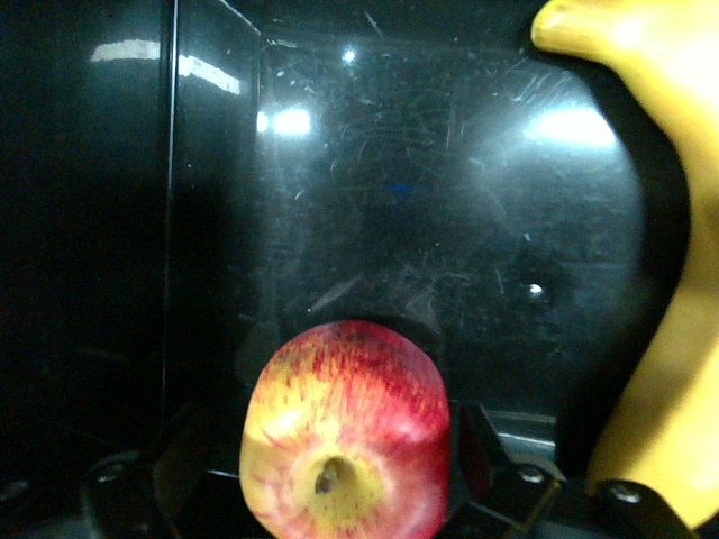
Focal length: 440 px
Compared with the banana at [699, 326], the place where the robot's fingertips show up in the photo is lower.
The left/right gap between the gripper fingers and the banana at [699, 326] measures 11.4 cm to the right.
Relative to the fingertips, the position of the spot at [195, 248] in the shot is higher.
